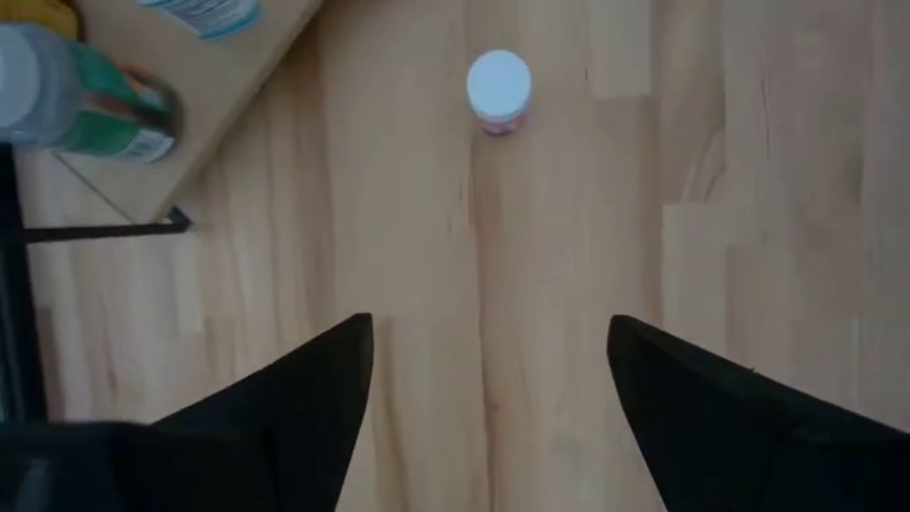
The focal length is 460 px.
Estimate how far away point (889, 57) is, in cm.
32.0
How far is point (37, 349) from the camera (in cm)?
39.6
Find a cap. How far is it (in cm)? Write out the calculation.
Pixel: (501, 73)
Edges: (499, 50), (499, 121)
Span in the image = 121 - 50 = 71 px
Physical span: about 4.0 cm
Depth = focal length * physical span / span in the image = 460 * 4.0 / 71 = 25.9 cm
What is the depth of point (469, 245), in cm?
35.7
